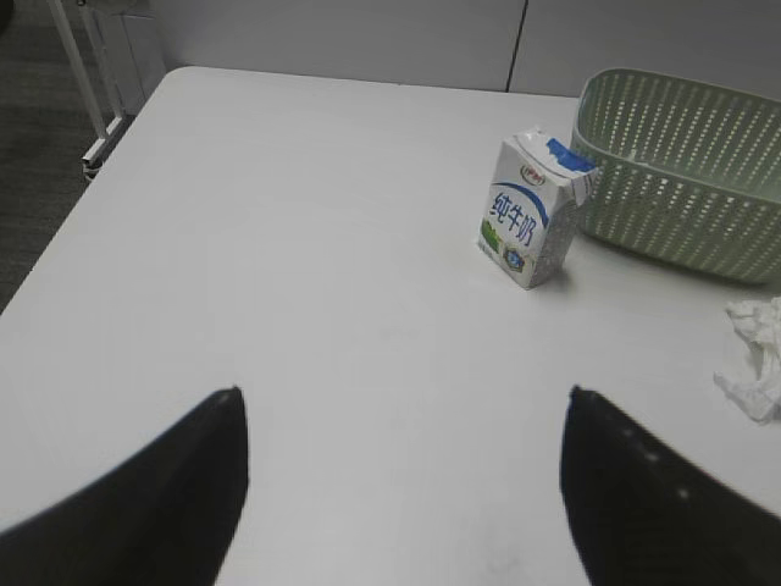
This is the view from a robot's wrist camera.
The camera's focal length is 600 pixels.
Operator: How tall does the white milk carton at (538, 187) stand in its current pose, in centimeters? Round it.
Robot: 11 centimeters
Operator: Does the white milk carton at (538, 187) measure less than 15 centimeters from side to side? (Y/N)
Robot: Y
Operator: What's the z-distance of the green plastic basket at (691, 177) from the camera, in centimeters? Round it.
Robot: 60 centimeters
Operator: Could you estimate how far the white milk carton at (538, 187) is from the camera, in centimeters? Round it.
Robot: 43 centimeters
